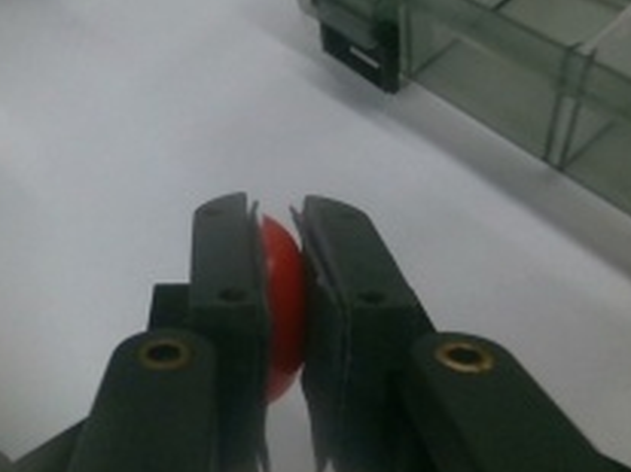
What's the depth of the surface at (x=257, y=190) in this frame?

~18.3 cm.

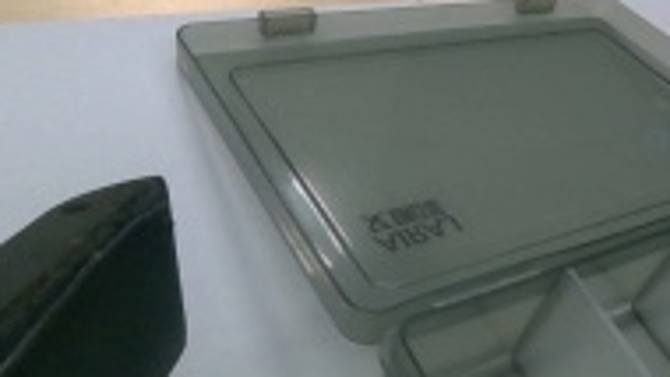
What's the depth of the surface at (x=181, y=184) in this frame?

~23.1 cm.

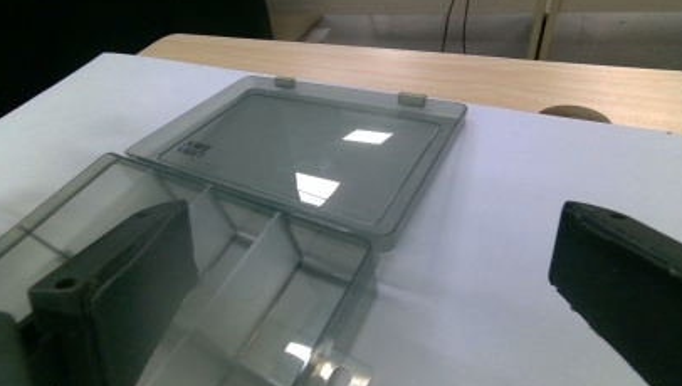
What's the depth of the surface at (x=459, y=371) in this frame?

~15.1 cm.

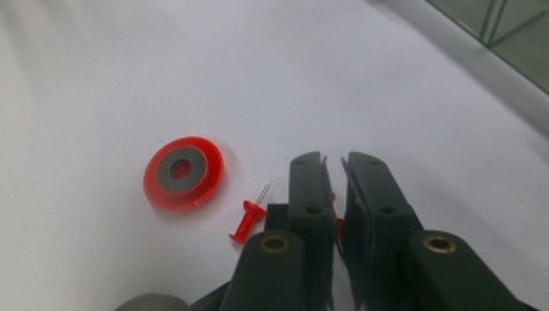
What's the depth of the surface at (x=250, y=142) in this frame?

~14.4 cm.

